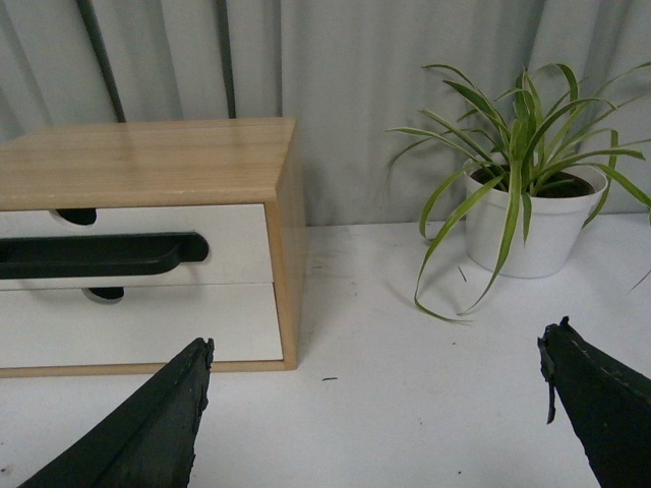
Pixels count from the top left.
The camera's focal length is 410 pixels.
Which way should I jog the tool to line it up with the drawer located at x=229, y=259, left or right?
Left
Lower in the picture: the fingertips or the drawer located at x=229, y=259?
The fingertips
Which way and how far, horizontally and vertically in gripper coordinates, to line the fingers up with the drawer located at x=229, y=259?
Left by 93 mm, down by 114 mm
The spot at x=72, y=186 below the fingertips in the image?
No
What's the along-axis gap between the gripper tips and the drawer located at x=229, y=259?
223 mm
